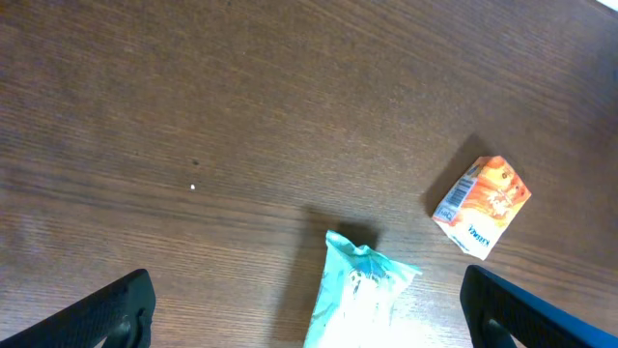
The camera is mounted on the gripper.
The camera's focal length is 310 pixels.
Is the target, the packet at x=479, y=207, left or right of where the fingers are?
Right
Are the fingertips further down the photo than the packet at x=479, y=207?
Yes
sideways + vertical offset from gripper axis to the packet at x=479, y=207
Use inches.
5.5 in to the right, then 2.5 in down
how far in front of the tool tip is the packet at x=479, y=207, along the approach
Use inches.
5.8 in
